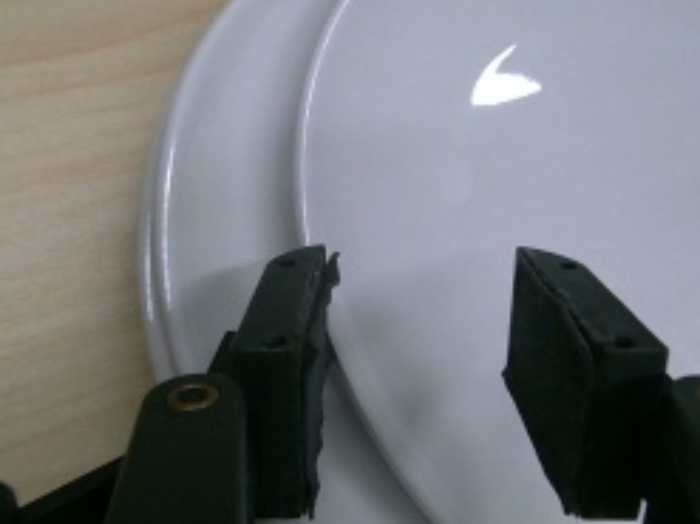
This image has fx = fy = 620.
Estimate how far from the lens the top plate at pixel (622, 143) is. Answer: 16.3 cm
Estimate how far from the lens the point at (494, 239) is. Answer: 13.6 cm
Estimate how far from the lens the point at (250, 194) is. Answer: 11.6 cm
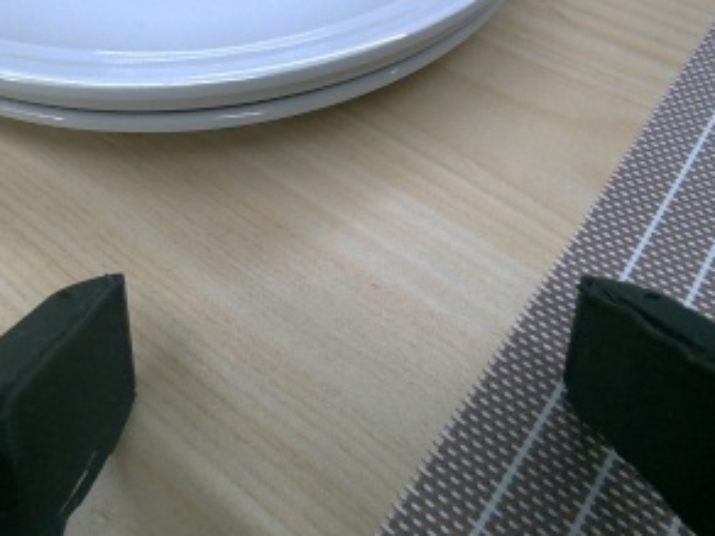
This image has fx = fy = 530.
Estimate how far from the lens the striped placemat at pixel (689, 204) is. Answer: 13.0 cm
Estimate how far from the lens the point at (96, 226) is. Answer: 11.3 cm
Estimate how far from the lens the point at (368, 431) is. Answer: 9.8 cm
